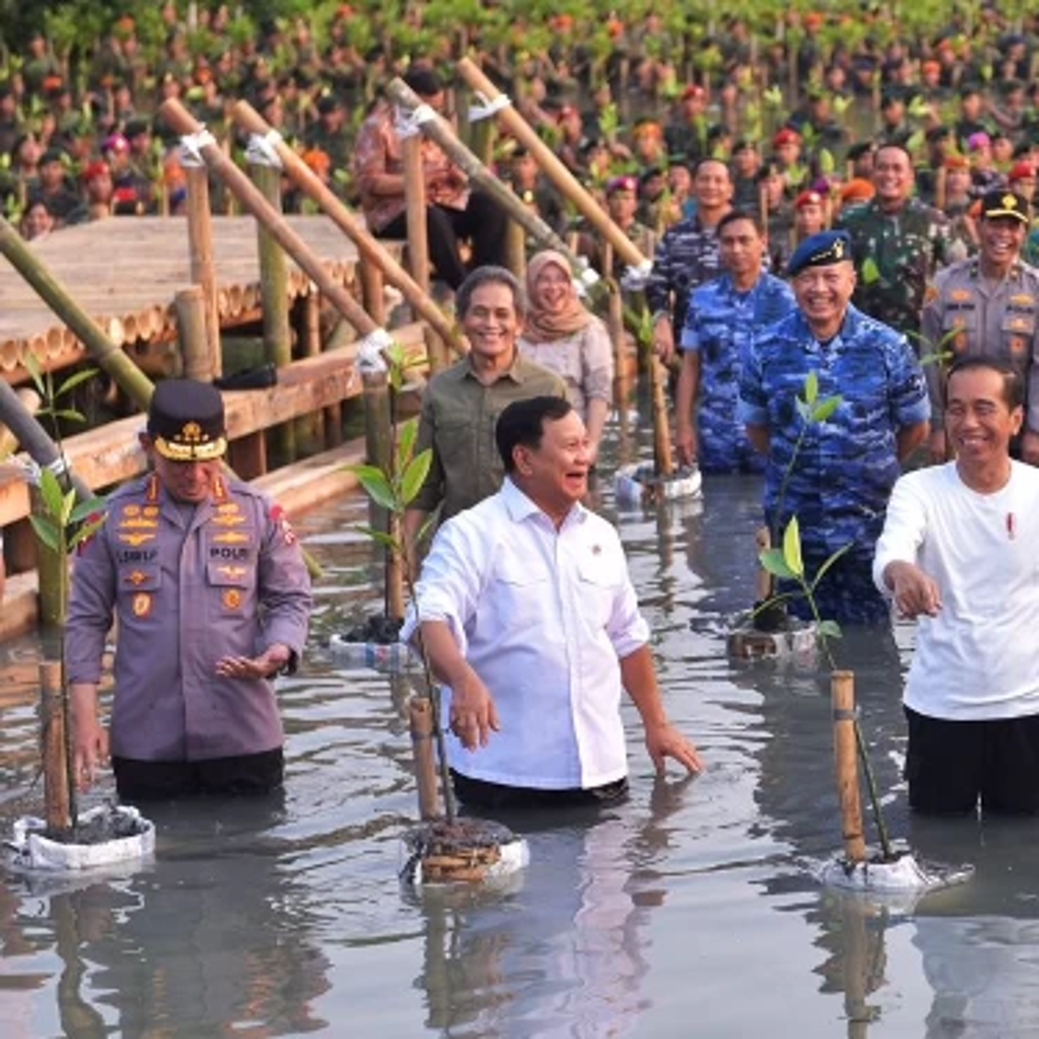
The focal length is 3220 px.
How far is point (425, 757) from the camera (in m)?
8.703
